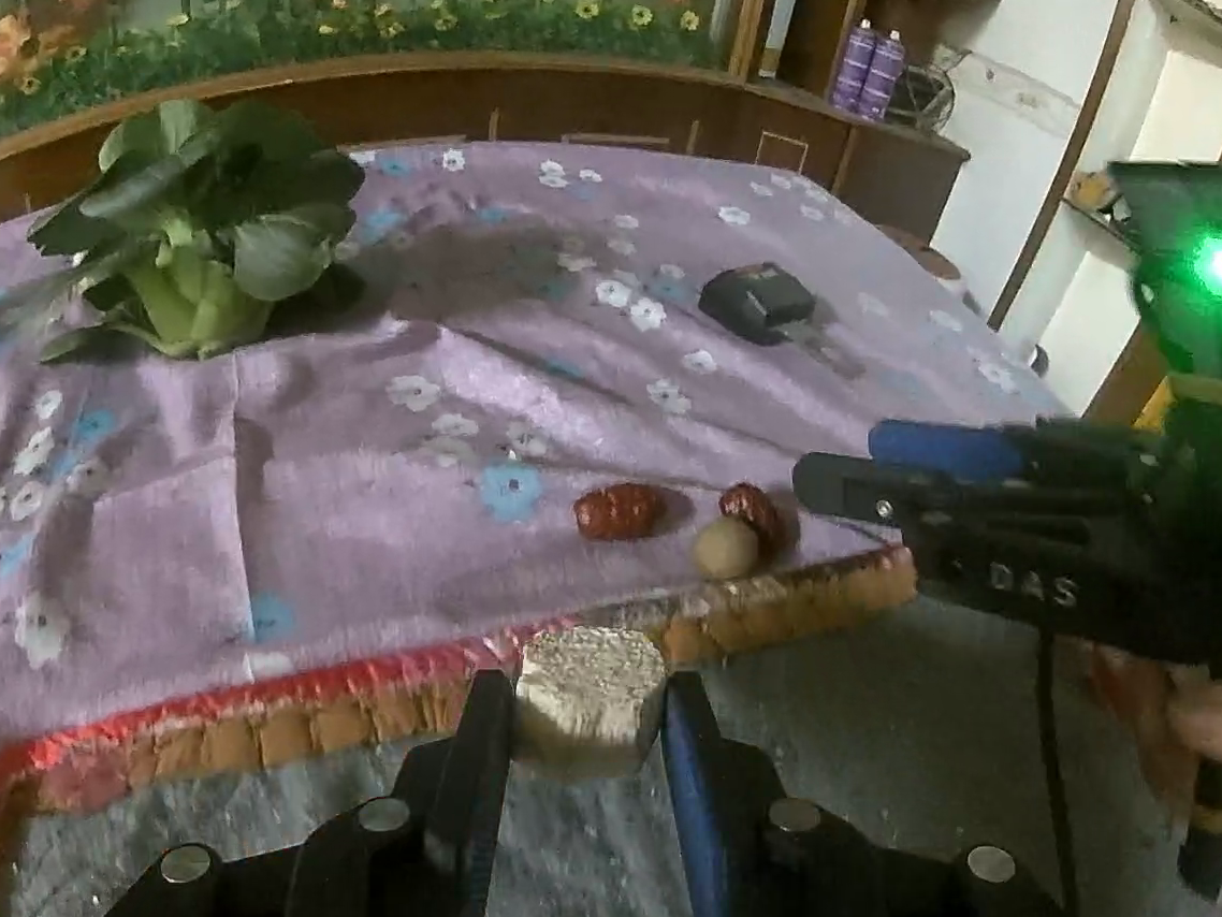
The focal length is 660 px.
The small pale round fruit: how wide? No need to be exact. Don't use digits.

Two centimetres.

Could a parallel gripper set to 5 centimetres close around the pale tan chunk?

Yes.

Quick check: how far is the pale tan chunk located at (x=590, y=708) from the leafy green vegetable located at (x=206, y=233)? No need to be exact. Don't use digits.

Twenty-four centimetres.

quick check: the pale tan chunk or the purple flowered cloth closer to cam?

The pale tan chunk.

